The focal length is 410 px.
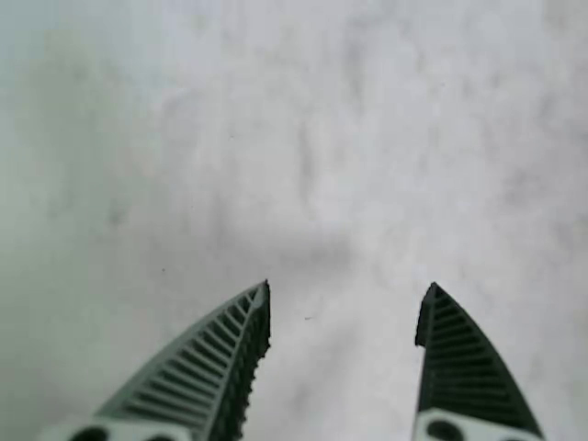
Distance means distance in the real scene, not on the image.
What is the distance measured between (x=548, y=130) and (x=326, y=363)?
114 millimetres

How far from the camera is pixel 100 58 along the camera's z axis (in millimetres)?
168

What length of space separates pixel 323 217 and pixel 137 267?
7.7 centimetres

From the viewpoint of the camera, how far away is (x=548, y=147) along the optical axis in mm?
145

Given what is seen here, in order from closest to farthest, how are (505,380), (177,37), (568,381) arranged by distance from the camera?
(505,380) < (568,381) < (177,37)

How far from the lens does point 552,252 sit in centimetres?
14.4

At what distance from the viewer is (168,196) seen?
164 millimetres

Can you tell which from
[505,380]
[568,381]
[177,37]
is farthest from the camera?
[177,37]

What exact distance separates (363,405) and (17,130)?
0.581 feet

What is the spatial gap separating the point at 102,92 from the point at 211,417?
14.0 cm

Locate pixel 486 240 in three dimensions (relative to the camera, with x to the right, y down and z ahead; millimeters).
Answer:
(68, 7, 148)

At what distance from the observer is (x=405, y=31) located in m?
0.151

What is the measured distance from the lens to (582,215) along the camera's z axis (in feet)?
0.470

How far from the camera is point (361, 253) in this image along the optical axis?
0.504ft

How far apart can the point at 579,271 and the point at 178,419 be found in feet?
0.452

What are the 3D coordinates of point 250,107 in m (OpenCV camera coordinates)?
(-0.017, -0.044, 0.160)

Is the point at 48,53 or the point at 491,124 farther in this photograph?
the point at 48,53

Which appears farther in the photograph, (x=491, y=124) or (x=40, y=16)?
(x=40, y=16)

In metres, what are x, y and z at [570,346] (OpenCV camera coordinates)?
(0.096, 0.043, 0.143)

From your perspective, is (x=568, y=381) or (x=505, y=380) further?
(x=568, y=381)

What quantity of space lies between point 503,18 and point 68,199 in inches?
7.04

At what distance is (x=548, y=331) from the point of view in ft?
0.474

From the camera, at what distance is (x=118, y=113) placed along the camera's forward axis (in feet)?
0.548
